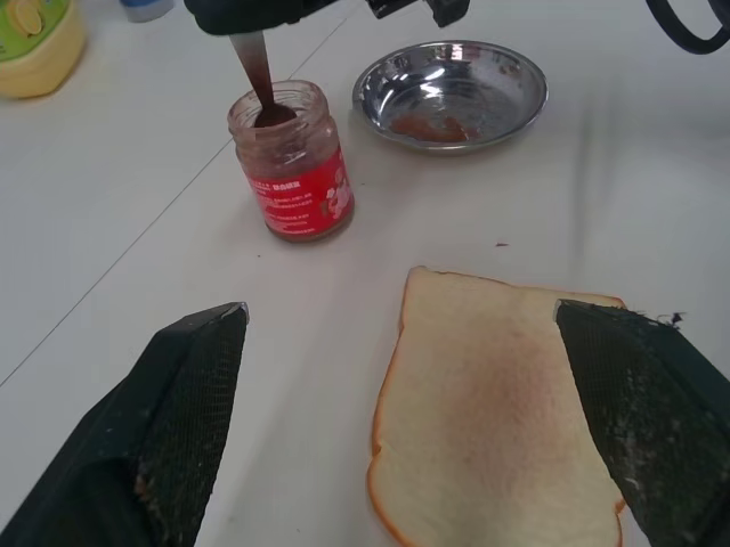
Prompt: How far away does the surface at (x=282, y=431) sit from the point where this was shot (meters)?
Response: 0.197 m

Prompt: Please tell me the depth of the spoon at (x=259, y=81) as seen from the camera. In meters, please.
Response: 0.212 m

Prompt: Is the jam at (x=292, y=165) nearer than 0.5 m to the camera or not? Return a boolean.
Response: true

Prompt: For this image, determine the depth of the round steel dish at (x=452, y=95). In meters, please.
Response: 0.348 m

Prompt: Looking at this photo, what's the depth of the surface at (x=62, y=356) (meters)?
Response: 0.237 m

